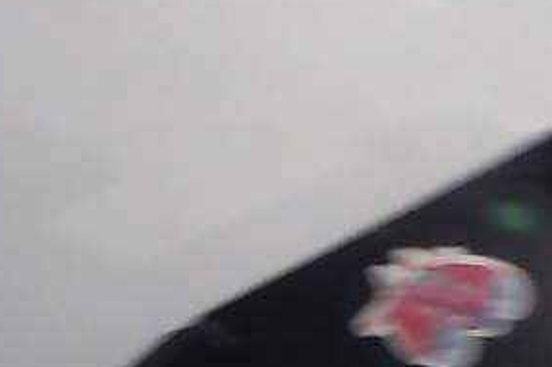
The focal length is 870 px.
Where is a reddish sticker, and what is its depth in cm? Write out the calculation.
Location: (442, 300)
Edges: (373, 286), (509, 328)
Span in pixels = sqrt((509 - 373)^2 + (328 - 286)^2) = 142 px
Actual span ≈ 4.1 cm
Depth = focal length * actual span / span in pixels = 870 * 4.1 / 142 = 25.1 cm
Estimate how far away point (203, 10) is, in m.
0.294
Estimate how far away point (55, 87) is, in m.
0.266
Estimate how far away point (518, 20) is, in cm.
33.5
